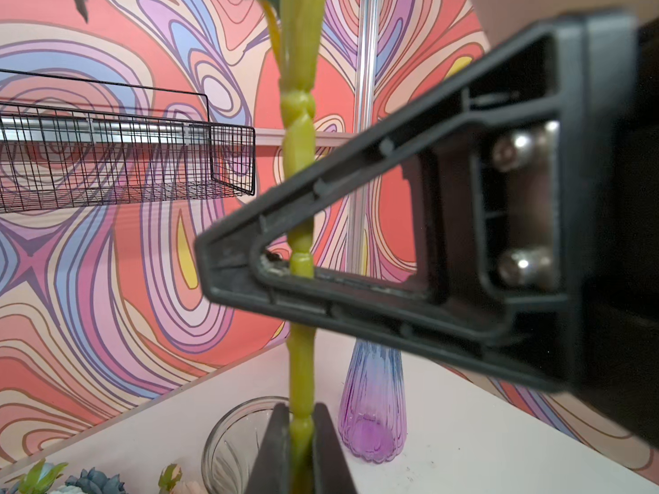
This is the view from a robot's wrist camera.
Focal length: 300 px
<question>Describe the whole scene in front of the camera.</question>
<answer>A yellow-green stem runs vertically up the middle of the view, passing by a black, open-framed triangular gripper finger. Behind it are a white surface with a clear glass container, a blue-to-purple vase and some artificial-looking plants. The backdrop is covered in colorful swirls, with a black wire basket and metal rails in front of it.</answer>
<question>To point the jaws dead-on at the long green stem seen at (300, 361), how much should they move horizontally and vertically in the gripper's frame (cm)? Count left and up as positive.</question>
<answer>[-0.1, 2.8]</answer>
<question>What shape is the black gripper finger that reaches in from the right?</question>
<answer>Roughly triangular, with an open frame</answer>
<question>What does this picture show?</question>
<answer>It shows a robot gripper close to a long green stem, with vases on a white surface and a brightly swirled backdrop behind.</answer>
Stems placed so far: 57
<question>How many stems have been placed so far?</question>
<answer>57 stems</answer>
